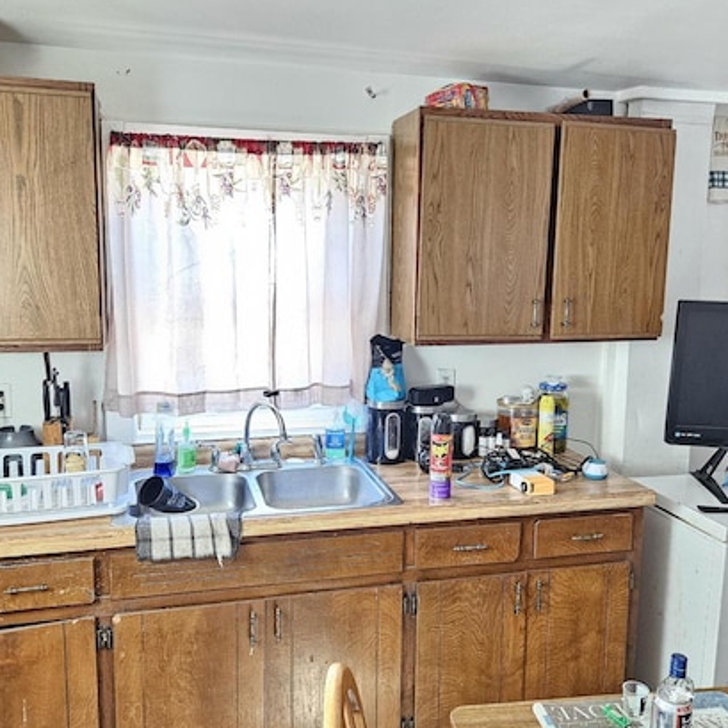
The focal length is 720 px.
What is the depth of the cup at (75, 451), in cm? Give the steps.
Edges: (76, 430), (75, 472)
Actual span: about 13.7 cm
Span in the image = sqrt((76 - 75)^2 + (472 - 430)^2) = 42 px
Depth = focal length * actual span / span in the image = 720 * 13.7 / 42 = 234.9 cm
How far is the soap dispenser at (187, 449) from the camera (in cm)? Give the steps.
Edges: (187, 420), (186, 472)
Actual span: about 18.1 cm
Span in the image = sqrt((187 - 186)^2 + (472 - 420)^2) = 52 px
Depth = focal length * actual span / span in the image = 720 * 18.1 / 52 = 250.6 cm
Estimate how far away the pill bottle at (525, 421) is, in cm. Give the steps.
Edges: (525, 388), (525, 448)
Actual span: about 23.7 cm
Span in the image = 448 - 388 = 60 px
Depth = focal length * actual span / span in the image = 720 * 23.7 / 60 = 284.4 cm
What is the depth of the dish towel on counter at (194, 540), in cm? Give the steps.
Edges: (135, 537), (240, 537)
Actual span: about 29.3 cm
Span in the image = 240 - 135 = 105 px
Depth = focal length * actual span / span in the image = 720 * 29.3 / 105 = 200.9 cm
